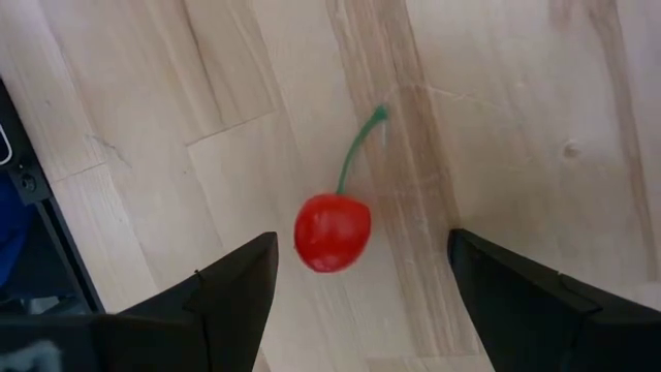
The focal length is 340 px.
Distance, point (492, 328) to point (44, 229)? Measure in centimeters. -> Straight-line distance, point (492, 328) to point (44, 229): 20.2 cm.
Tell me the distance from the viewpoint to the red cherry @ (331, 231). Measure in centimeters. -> From the lens, the red cherry @ (331, 231) is about 9.7 cm away.
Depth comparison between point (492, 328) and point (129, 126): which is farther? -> Of point (492, 328) and point (129, 126), the camera is farther from point (129, 126).
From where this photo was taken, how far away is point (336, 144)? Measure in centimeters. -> From where the picture was taken, point (336, 144) is about 10.9 cm away.
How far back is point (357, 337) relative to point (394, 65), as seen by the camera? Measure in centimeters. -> The difference in camera distance, point (357, 337) minus point (394, 65), is 2.9 cm.
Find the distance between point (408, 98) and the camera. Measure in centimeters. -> The estimated depth of point (408, 98) from the camera is 9.9 cm.
